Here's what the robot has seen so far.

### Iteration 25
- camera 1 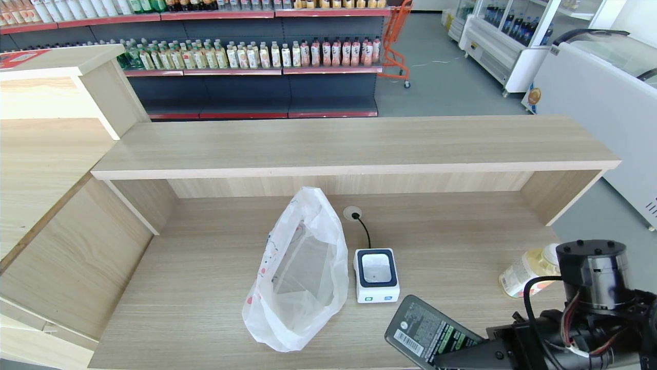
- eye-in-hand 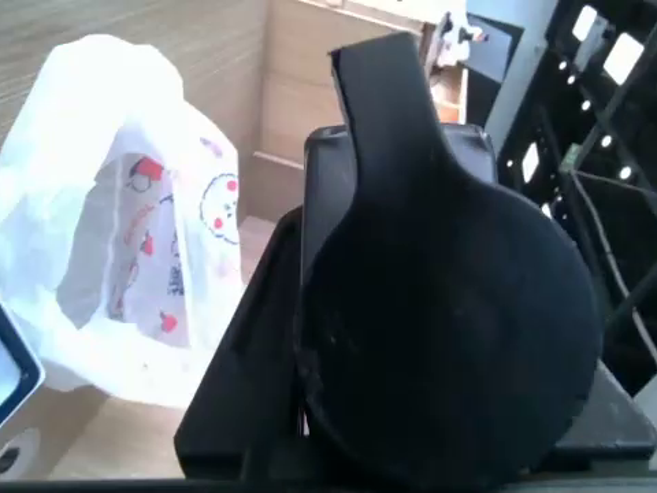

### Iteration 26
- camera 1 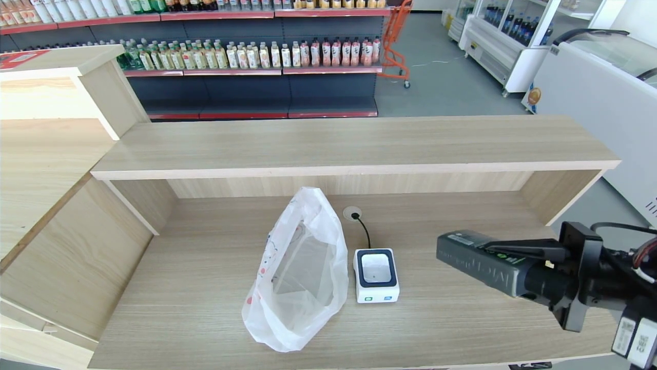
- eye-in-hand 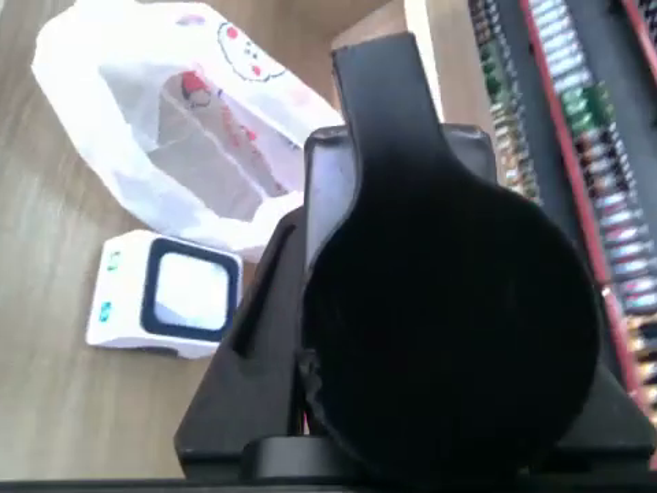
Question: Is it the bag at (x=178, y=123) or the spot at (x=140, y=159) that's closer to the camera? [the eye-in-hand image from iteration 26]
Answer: the spot at (x=140, y=159)

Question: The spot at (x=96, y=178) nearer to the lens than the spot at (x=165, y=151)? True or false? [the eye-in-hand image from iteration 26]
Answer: true

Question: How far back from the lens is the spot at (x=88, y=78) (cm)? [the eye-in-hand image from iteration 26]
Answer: 37.0 cm

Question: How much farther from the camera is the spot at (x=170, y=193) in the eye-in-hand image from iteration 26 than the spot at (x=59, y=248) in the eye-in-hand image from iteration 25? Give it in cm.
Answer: 8.4 cm

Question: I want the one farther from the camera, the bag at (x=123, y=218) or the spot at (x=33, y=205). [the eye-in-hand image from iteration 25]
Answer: the bag at (x=123, y=218)

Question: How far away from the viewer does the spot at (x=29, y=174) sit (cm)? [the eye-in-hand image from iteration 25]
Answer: 30.7 cm

